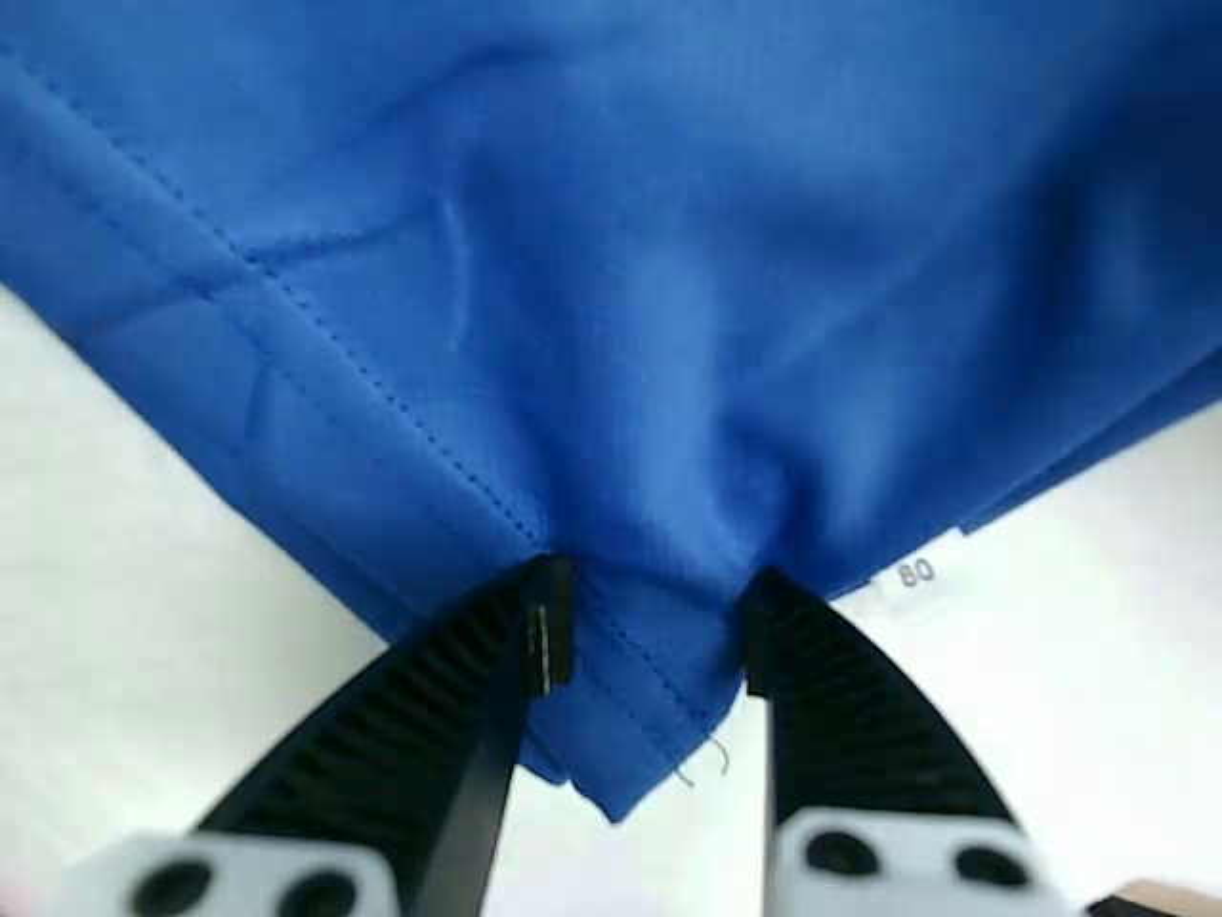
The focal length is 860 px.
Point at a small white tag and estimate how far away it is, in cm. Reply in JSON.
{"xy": [913, 583], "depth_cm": 12.8}
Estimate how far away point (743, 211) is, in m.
0.109
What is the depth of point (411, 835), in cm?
7.7
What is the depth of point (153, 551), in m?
0.125
